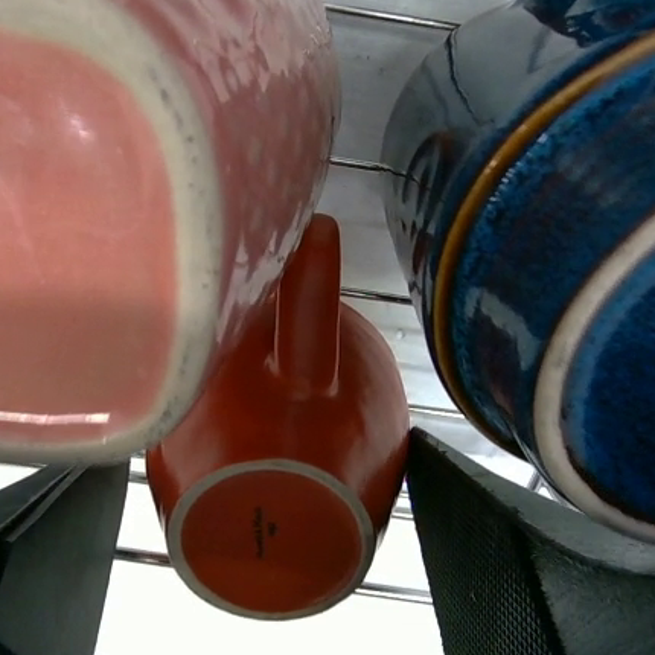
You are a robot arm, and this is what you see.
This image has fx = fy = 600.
Input: Relative to the upturned orange cup seen at (279, 480), does the pink cup seen at (29, 204) belong to the background or the foreground of the shot?
Output: the foreground
Input: Nudge the blue cup seen at (591, 281) a little leftward in the picture: are the upturned orange cup seen at (279, 480) and the blue cup seen at (591, 281) then further apart or closer together?
Output: closer together
Input: Would pushing the blue cup seen at (591, 281) to the right, as seen from the camera, move it toward the pink cup seen at (29, 204)?
Output: no
Input: Which word wrongly describes where the pink cup seen at (29, 204) is relative to the upturned orange cup seen at (279, 480), left or right?
Output: right
Input: Counting pixel rows from the top of the image, which of the blue cup seen at (591, 281) or the upturned orange cup seen at (279, 480) has the lower row index?
Output: the blue cup
